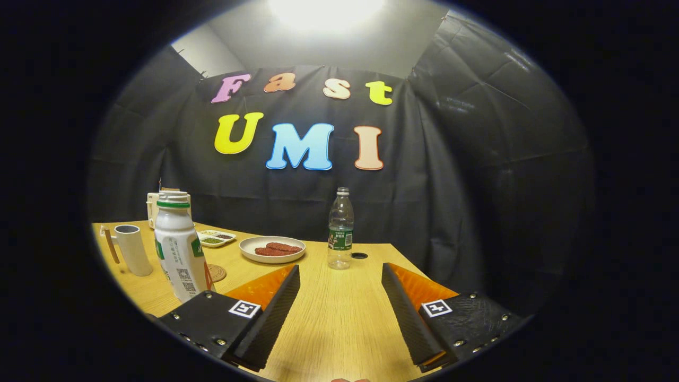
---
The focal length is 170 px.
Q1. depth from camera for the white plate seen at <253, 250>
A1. roughly 46.2 cm

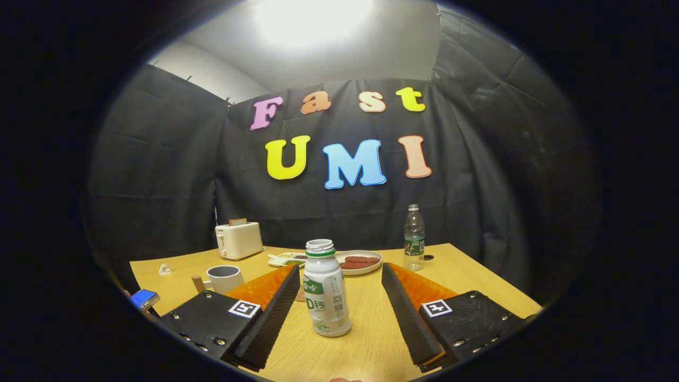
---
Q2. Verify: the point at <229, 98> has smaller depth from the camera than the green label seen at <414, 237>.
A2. no

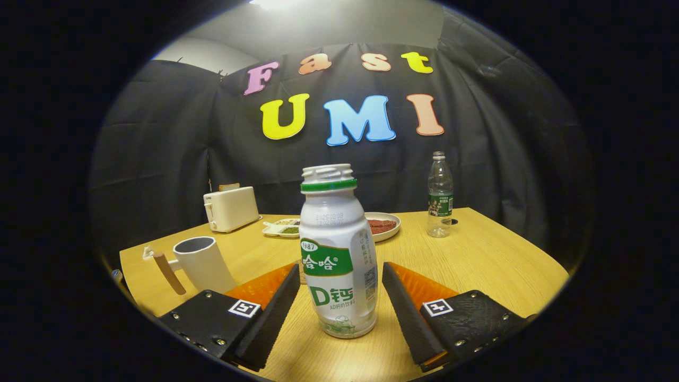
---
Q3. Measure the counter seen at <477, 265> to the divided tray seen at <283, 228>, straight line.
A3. roughly 54.3 cm

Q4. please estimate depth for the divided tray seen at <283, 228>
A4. roughly 53.9 cm

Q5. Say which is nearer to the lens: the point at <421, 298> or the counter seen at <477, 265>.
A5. the point at <421, 298>

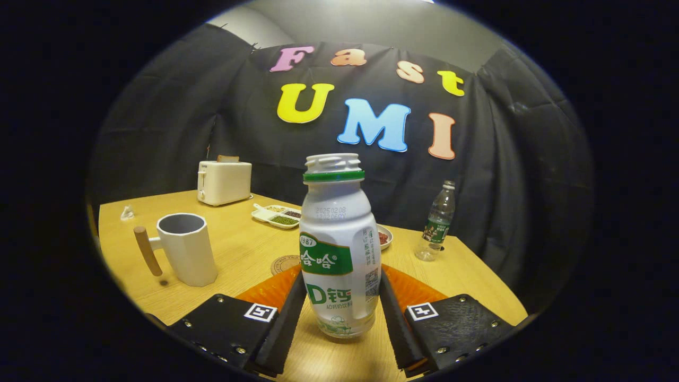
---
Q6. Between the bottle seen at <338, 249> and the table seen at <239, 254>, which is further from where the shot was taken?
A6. the table

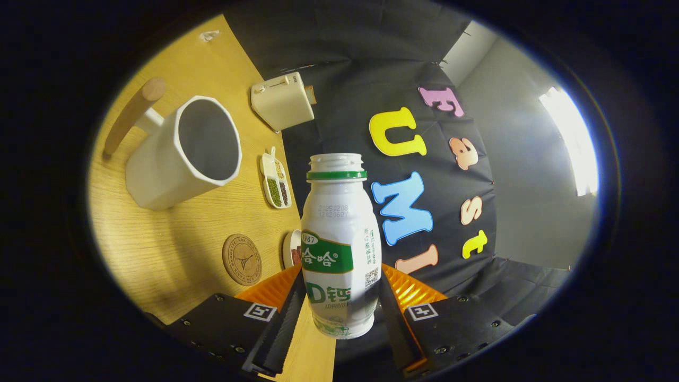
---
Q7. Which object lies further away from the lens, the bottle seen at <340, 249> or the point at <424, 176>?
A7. the point at <424, 176>

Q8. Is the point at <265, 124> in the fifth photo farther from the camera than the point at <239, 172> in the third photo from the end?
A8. no

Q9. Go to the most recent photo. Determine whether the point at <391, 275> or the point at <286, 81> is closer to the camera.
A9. the point at <391, 275>

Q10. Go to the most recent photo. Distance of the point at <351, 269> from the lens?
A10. roughly 9.4 cm

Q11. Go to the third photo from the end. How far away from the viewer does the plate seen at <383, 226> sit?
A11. roughly 48.1 cm

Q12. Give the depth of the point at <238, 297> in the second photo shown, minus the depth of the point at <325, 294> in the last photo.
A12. -2.2 cm

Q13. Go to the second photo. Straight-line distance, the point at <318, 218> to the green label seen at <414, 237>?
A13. roughly 67.6 cm

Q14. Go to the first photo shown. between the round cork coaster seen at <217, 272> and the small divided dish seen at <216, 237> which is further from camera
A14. the small divided dish

